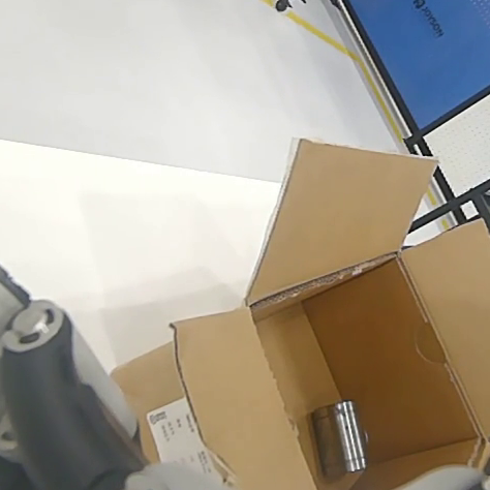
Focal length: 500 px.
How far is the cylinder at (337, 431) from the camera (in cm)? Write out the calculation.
True span ≈ 7.4 cm
Edge pixels: (331, 404), (348, 473)
Apparent span = √((348 − 331)² + (473 − 404)²) = 71 px
Depth = focal length × true span / apparent span = 500 × 7.4 / 71 = 52.1 cm
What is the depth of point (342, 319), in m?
0.631
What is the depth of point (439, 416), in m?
0.571
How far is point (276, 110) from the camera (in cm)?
238.5
